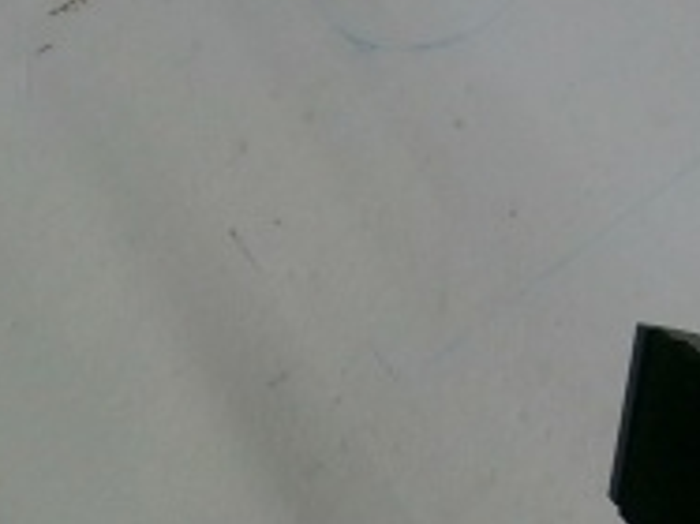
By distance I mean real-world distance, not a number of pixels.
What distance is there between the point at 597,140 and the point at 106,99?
149 millimetres

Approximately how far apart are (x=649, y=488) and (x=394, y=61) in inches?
7.18

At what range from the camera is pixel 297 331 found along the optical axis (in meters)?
0.239

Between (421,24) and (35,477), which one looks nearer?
(35,477)

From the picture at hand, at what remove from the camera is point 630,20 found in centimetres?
27.3

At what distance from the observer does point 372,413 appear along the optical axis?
237mm

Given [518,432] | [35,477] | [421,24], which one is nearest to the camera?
[35,477]

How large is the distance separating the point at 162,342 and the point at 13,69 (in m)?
0.099

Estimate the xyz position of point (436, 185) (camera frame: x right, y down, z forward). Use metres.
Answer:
(0.024, -0.023, 0.254)

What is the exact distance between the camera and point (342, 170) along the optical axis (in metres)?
0.251

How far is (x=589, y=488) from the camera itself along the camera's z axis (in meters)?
0.240

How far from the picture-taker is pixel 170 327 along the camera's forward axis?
23.5 cm

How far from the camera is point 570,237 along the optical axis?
0.255 meters

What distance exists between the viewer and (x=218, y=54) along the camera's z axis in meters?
0.255

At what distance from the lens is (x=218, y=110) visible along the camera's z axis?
25.1 cm

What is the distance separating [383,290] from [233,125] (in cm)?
6.8

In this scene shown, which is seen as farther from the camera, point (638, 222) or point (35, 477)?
point (638, 222)

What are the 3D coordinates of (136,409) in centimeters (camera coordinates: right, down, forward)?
(-6.2, 4.3, 22.8)

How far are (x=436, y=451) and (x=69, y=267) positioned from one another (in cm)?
12.0

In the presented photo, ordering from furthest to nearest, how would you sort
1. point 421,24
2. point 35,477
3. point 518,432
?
point 421,24, point 518,432, point 35,477

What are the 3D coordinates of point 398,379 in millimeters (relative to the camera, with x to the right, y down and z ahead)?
(13, 34, 240)

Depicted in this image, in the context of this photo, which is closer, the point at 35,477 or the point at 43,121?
the point at 35,477
